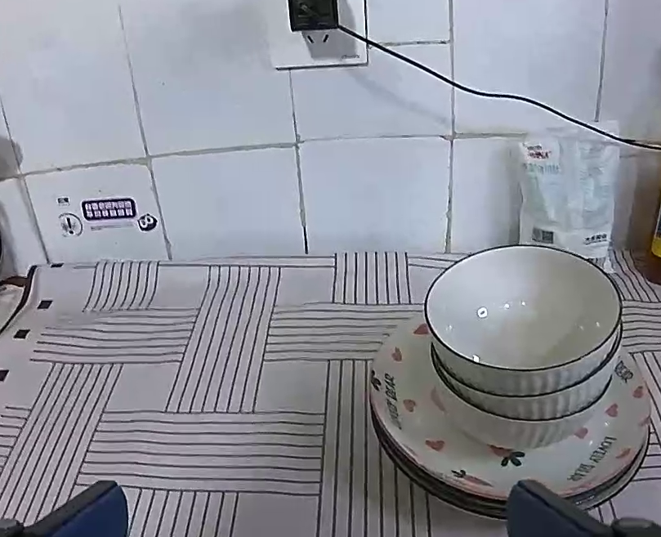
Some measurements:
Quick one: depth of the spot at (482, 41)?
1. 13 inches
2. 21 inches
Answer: 2.
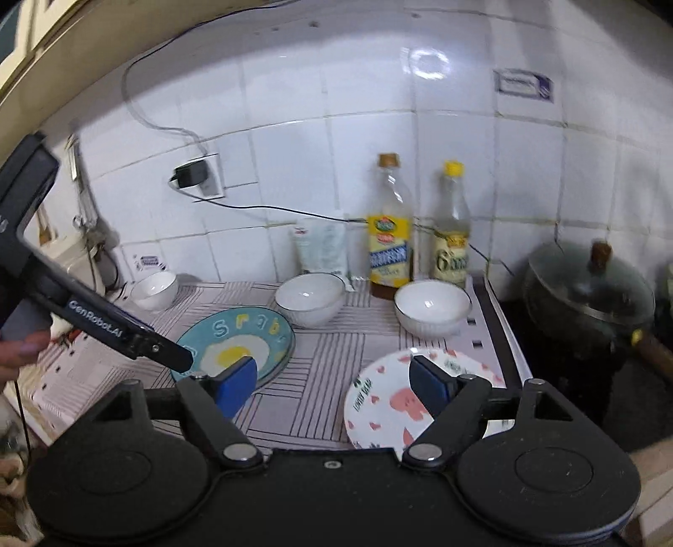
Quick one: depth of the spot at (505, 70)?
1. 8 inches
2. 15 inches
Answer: 2.
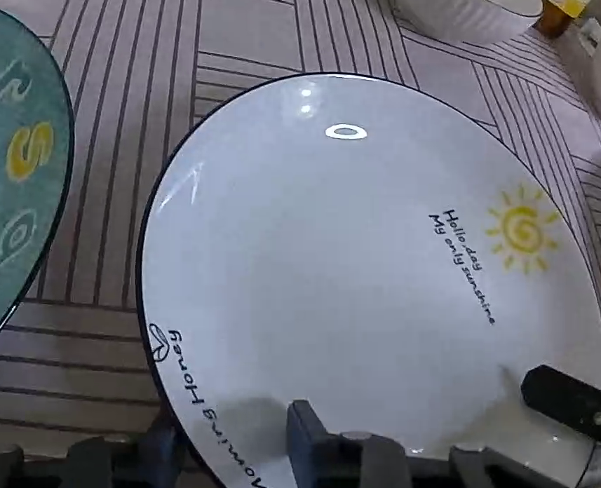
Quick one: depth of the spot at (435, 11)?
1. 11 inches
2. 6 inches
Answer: 1.
